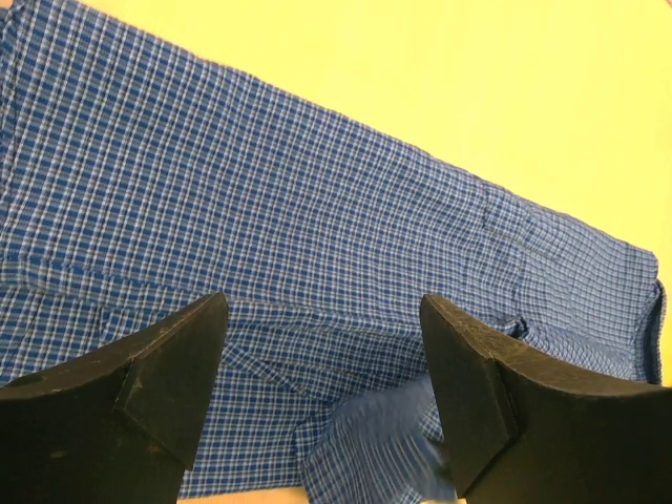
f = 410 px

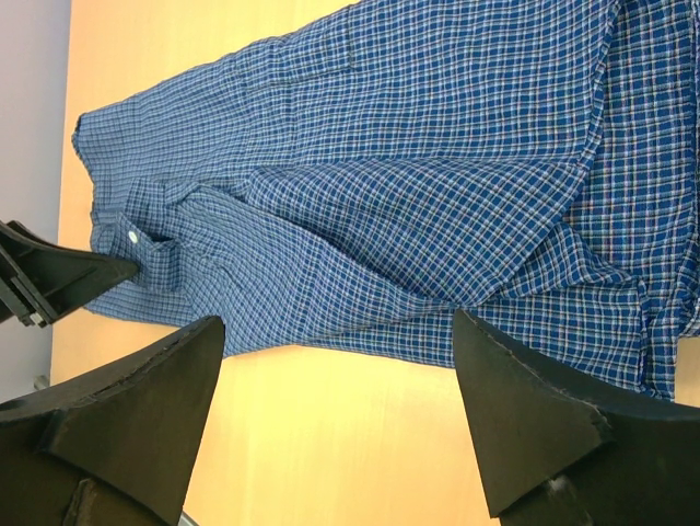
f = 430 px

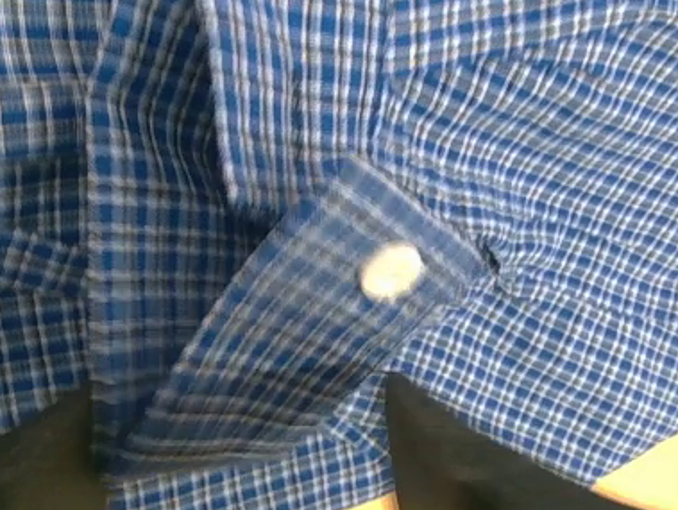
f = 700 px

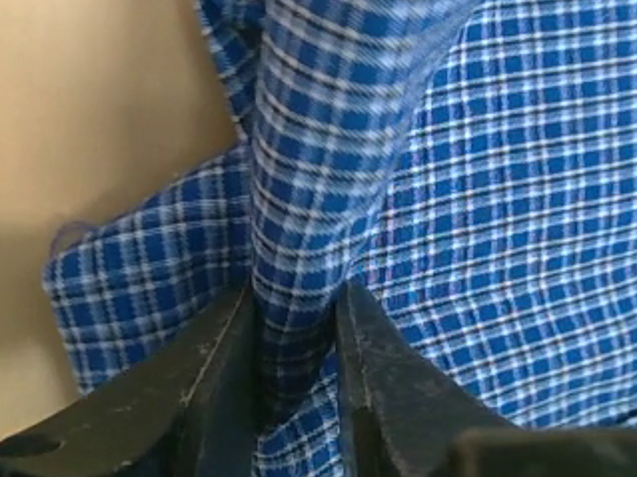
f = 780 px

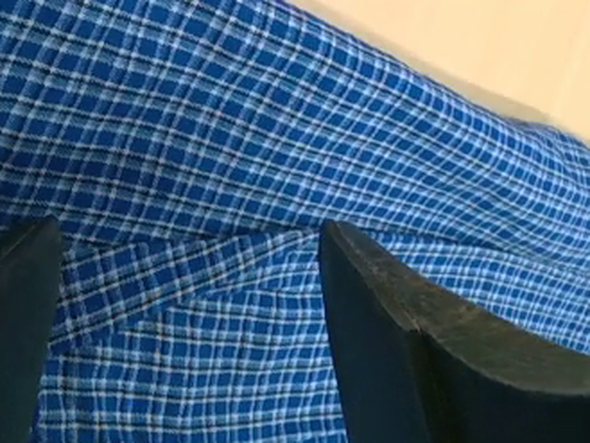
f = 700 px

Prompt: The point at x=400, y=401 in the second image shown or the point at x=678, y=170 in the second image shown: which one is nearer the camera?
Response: the point at x=678, y=170 in the second image shown

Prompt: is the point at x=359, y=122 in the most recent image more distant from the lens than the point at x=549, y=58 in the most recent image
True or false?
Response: false

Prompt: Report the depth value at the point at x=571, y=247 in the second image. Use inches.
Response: roughly 8.3 in

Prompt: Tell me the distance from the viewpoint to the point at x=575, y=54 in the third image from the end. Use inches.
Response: roughly 7.8 in

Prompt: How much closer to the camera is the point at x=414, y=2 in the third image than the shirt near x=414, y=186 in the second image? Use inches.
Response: 3.1 in

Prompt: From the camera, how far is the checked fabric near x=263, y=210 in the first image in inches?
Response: roughly 10.7 in

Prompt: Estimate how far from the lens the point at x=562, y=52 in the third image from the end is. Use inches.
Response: roughly 7.7 in

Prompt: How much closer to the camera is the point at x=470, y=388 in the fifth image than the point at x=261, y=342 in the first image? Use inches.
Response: 7.4 in

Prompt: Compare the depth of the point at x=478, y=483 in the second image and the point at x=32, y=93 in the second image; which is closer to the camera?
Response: the point at x=478, y=483 in the second image

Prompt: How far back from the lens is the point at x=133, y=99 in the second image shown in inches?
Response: roughly 18.7 in

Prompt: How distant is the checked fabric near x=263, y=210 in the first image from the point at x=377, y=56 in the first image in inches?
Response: roughly 6.0 in

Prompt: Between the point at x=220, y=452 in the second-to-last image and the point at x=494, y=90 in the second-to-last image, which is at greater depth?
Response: the point at x=494, y=90 in the second-to-last image

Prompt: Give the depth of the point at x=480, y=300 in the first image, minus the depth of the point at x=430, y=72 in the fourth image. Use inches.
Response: 8.7 in

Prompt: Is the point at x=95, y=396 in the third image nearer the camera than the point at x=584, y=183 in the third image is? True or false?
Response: true

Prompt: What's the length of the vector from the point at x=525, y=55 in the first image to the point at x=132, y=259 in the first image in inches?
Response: roughly 15.3 in

